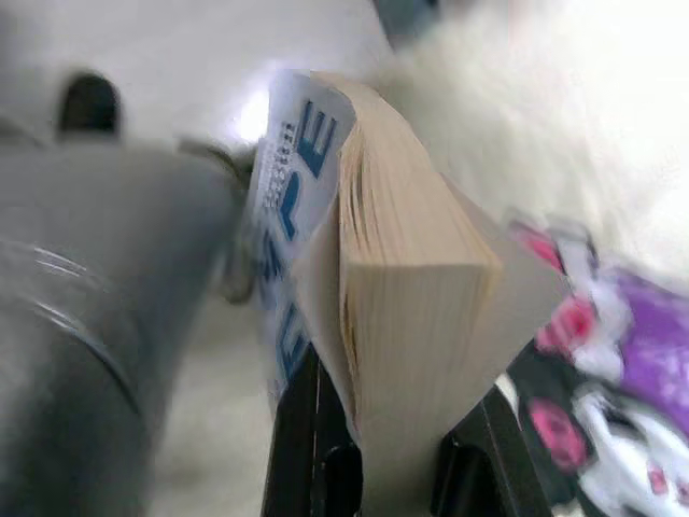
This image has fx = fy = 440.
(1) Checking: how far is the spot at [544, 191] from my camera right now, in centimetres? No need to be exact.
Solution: 26
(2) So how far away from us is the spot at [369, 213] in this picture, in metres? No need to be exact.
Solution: 0.06
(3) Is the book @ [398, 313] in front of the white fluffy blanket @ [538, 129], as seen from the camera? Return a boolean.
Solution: True
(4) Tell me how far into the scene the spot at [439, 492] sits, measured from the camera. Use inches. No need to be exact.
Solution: 3
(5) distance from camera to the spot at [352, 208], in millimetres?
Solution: 65
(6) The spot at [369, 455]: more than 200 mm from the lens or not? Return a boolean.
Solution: False
